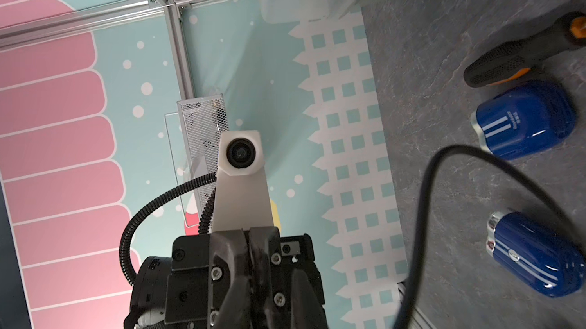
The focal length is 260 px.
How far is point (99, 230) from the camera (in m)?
0.669
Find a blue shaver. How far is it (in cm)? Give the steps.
Position in the image: (539, 256)
Endpoints: (519, 278), (549, 229)
Apparent size = √((549 − 519)² + (278 − 229)²) = 57 px
Actual size ≈ 5.0 cm
Distance from the camera = focal length × actual size ÷ apparent size = 260 × 5.0 ÷ 57 = 22.8 cm
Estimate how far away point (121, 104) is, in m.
0.653
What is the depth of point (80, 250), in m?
0.672
